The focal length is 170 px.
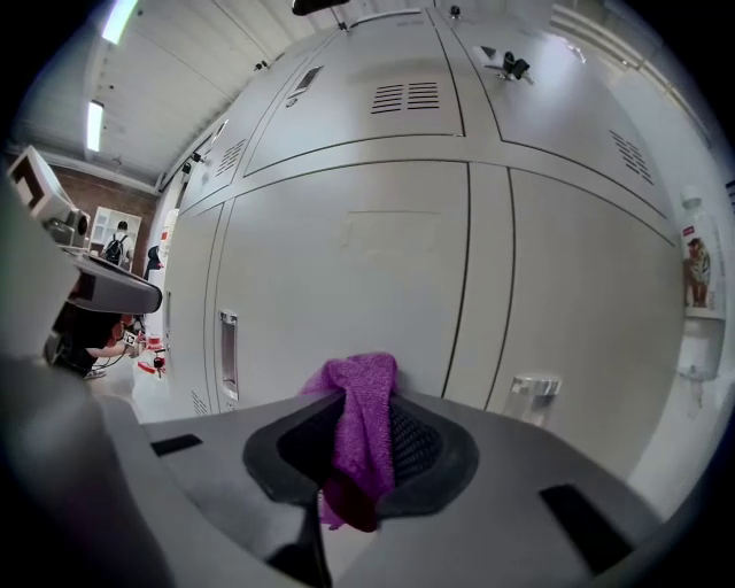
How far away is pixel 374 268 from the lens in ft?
0.378

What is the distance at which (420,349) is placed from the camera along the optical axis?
0.104 metres

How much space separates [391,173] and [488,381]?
159 millimetres

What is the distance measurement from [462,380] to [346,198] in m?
0.153

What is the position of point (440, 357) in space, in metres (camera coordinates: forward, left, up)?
(0.100, -0.046, -0.038)

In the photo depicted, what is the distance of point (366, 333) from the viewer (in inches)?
4.53

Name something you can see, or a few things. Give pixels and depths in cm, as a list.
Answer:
- locker doors (343, 265): 12.2 cm
- purple cloth (358, 386): 9.2 cm

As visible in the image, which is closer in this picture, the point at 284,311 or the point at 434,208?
the point at 434,208

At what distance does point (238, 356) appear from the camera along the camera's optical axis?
0.158 metres

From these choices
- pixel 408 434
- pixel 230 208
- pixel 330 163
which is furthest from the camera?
pixel 230 208

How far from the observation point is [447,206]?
10.2 cm

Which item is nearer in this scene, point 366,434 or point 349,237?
point 366,434

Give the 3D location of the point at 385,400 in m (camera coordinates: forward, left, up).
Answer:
(0.085, -0.010, -0.055)

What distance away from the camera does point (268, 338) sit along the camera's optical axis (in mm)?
143

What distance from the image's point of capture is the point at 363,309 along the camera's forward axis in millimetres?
117

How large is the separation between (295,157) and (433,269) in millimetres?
178

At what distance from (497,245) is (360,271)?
92 millimetres

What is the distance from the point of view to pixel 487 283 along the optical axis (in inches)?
3.67
